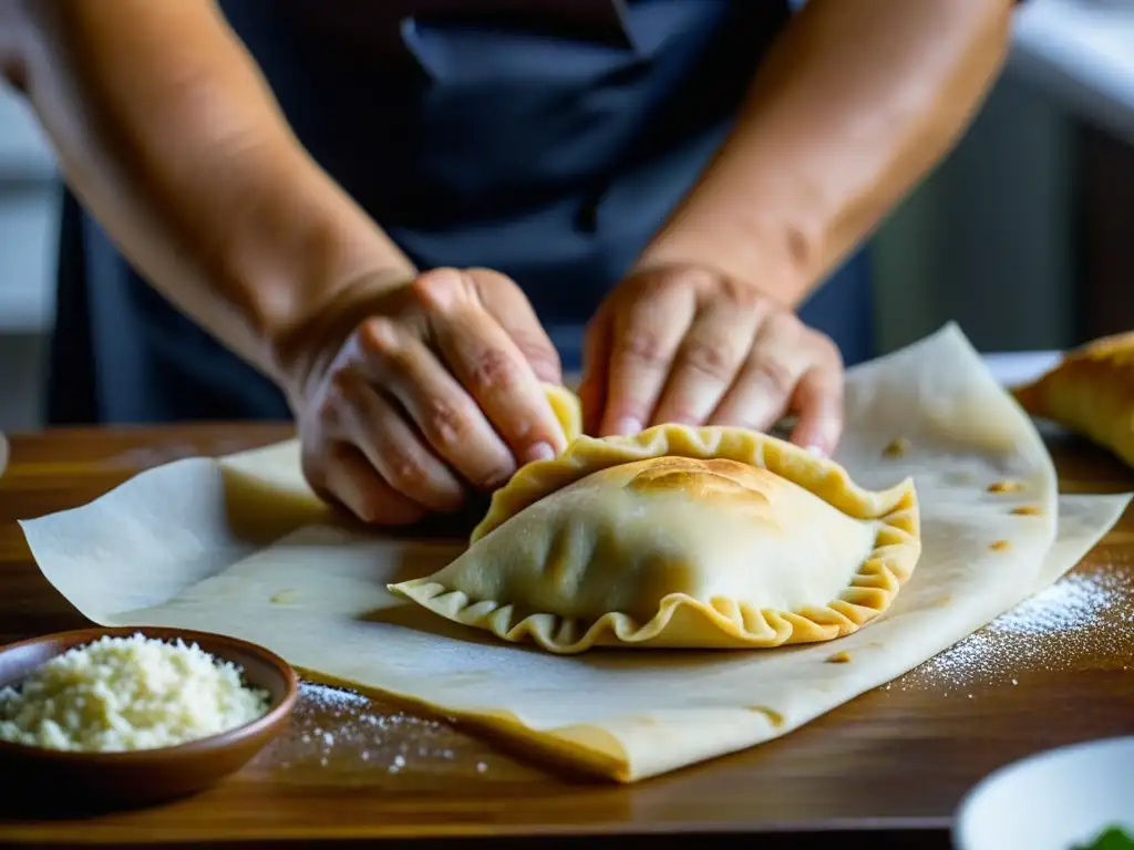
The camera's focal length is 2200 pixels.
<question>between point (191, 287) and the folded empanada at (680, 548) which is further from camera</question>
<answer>Point (191, 287) is deeper.</answer>
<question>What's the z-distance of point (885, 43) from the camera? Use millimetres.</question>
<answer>Around 995 millimetres.</answer>
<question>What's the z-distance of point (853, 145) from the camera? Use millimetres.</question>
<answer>That's 979 millimetres.</answer>
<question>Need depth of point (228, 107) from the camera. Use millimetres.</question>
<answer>922 millimetres or so.</answer>
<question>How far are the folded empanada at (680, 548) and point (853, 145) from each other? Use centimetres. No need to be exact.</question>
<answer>It's about 34 centimetres.</answer>
